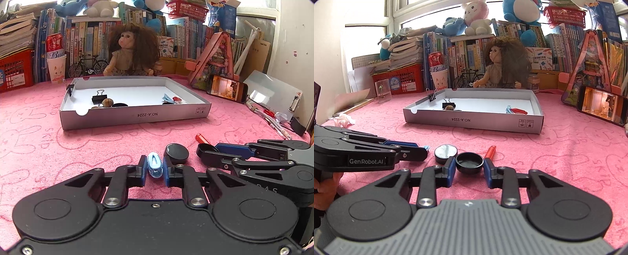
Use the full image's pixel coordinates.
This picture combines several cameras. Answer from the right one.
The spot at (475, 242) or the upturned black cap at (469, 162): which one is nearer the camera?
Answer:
spot at (475, 242)
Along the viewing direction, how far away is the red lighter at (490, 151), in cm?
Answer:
19.7
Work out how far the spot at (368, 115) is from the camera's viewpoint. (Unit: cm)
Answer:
43.8
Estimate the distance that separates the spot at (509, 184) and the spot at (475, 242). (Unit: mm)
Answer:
43
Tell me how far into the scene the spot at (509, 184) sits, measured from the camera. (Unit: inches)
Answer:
2.9
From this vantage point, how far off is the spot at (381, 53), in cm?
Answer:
69.8
